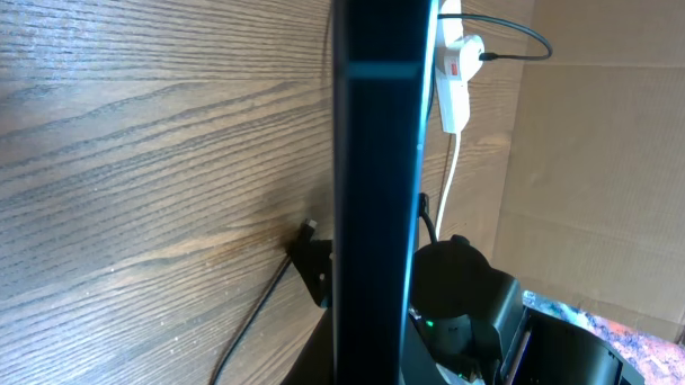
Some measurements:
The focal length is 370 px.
camera range to the spot at (160, 53)	25.0 centimeters.
camera range to the spot at (130, 261)	26.4 centimeters.
camera range to the spot at (580, 212)	88.4 centimeters.
camera range to the spot at (183, 39)	25.9 centimeters.
camera range to the spot at (98, 141)	23.3 centimeters.
